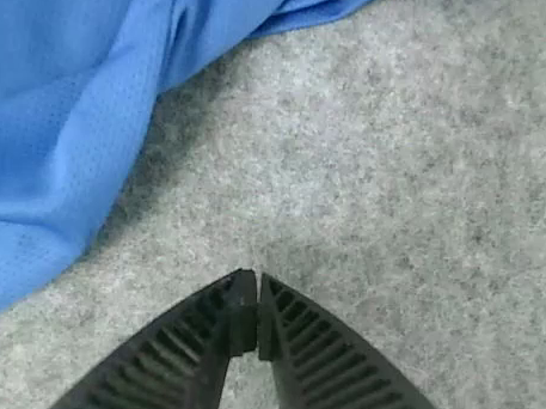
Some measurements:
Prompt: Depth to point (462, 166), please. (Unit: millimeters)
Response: Somewhere near 143 millimeters.

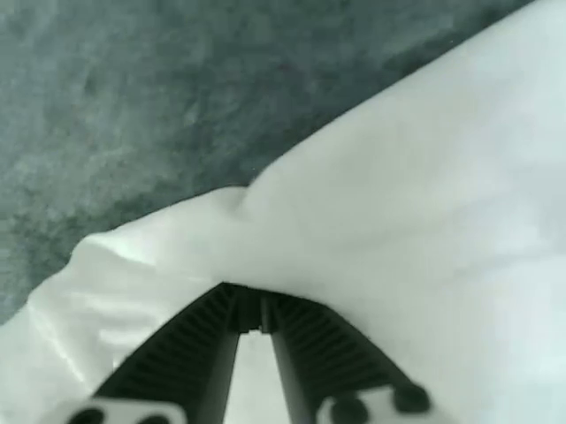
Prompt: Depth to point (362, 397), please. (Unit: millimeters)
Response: Somewhere near 75 millimeters.

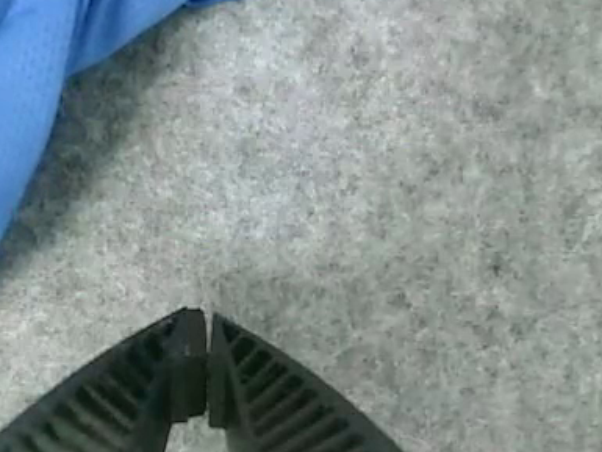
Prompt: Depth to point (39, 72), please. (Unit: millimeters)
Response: Somewhere near 118 millimeters.

